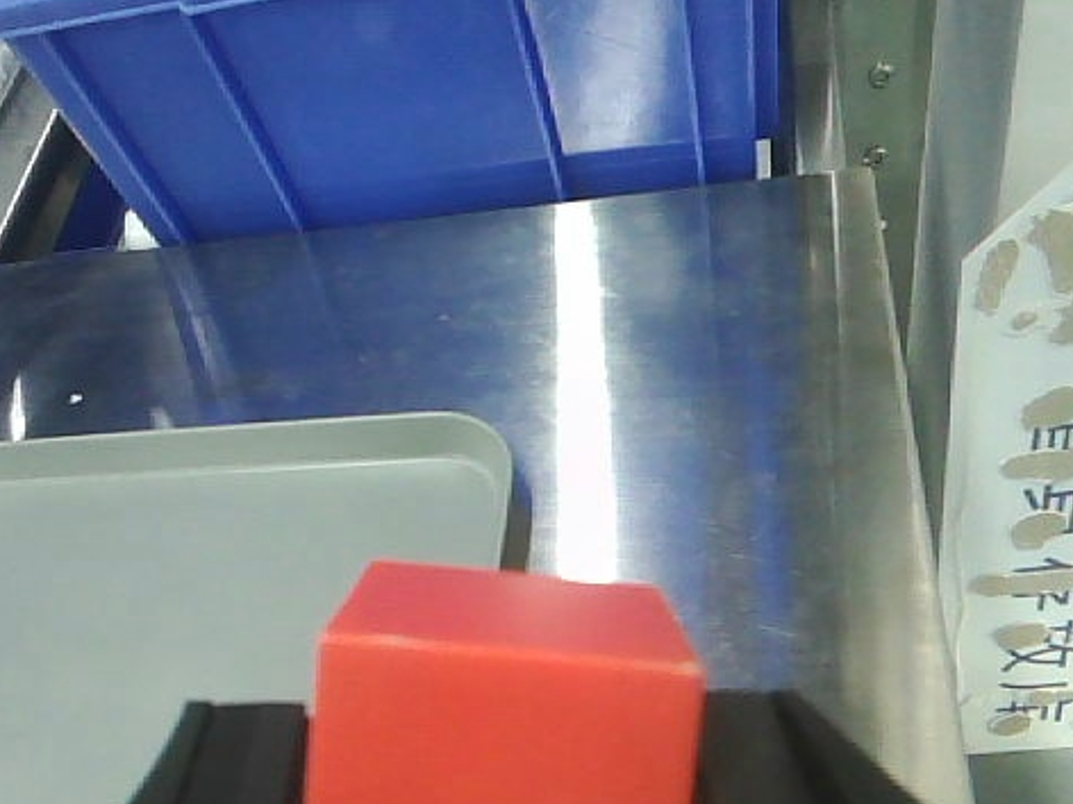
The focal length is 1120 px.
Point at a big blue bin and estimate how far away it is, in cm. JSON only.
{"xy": [248, 96], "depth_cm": 50.7}
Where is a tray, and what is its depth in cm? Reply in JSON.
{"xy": [51, 591], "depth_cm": 42.0}
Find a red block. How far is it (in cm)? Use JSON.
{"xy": [505, 723], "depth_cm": 9.7}
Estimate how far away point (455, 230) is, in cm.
52.1
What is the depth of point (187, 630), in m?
0.391
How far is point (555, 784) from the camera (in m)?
0.098
